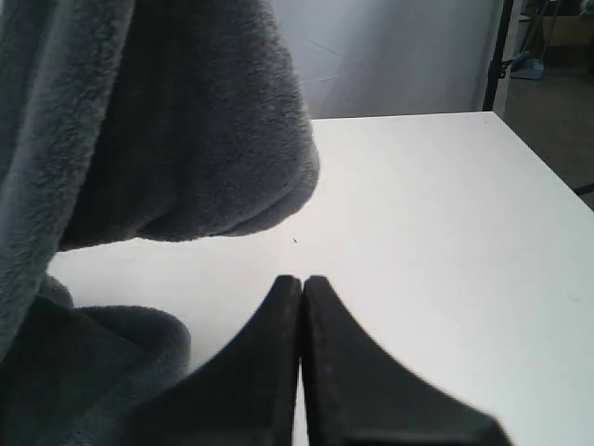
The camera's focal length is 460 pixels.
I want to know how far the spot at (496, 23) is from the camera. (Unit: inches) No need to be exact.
approximately 35 inches
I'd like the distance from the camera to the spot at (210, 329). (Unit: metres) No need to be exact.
approximately 0.38 metres
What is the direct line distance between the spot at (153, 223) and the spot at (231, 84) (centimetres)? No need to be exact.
approximately 6 centimetres
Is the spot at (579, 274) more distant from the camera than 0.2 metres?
yes
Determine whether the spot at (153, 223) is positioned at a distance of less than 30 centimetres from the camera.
yes
